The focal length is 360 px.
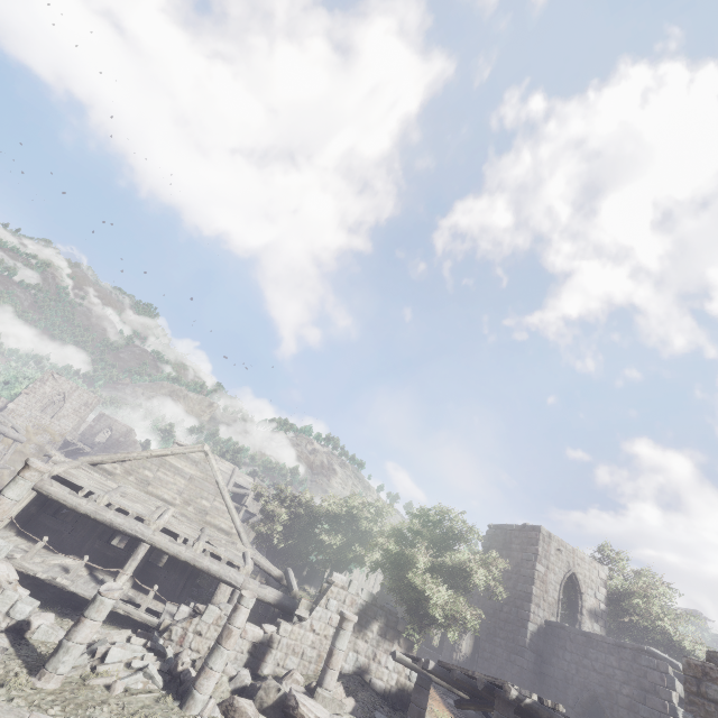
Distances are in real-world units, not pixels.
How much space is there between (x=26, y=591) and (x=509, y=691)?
14.2 m

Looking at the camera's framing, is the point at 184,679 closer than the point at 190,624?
Yes

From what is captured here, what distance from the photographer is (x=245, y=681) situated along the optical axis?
10781 mm

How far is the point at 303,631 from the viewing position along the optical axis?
1334 cm

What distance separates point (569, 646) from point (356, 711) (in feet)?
42.3

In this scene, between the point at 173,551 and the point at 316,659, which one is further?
the point at 173,551

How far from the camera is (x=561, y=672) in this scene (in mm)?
17359

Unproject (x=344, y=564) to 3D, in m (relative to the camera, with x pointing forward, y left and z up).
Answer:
(27.34, 1.07, -15.68)

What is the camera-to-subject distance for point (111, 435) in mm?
60688

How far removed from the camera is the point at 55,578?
12250 millimetres

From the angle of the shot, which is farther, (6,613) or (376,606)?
(376,606)

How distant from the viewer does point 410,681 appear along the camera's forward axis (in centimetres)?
1433

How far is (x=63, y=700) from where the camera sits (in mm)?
8102

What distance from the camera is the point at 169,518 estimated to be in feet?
51.3

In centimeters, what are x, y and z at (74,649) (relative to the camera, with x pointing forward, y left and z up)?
(877, 695, -709)

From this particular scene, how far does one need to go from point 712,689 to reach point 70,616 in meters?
19.2

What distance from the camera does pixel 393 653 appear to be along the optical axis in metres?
12.7

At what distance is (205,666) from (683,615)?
28.9 meters

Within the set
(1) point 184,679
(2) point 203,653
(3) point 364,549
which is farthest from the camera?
(3) point 364,549

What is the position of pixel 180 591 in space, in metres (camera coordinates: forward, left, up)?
(15.62, 7.78, -10.13)

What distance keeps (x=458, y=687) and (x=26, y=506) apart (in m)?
17.3

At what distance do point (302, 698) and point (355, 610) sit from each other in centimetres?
476

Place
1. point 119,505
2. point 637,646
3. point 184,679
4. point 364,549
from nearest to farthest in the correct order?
1. point 184,679
2. point 119,505
3. point 637,646
4. point 364,549
